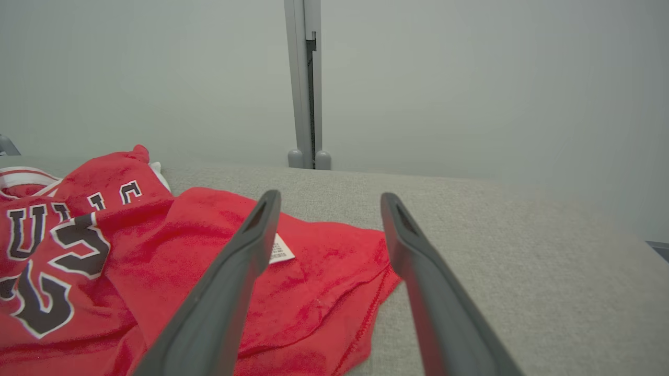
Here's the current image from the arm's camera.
The distance between the camera and the point at (267, 163) comes out to 66.5cm.
The image puts the point at (579, 338) at a depth of 16.5cm.
The camera is separated from the point at (183, 195) by 22.6cm.
As for the point at (537, 188) and the point at (563, 234), the farther away is the point at (537, 188).
A straight line from the point at (267, 163) to the point at (563, 234) would be 58.7cm long.
Measured point to point, the point at (215, 213) and the point at (183, 195) are 3.8cm apart.
The estimated distance from the point at (537, 188) to the point at (523, 319) is 21.2cm.
The distance between the camera and the point at (523, 319) comes out to 17.6cm.
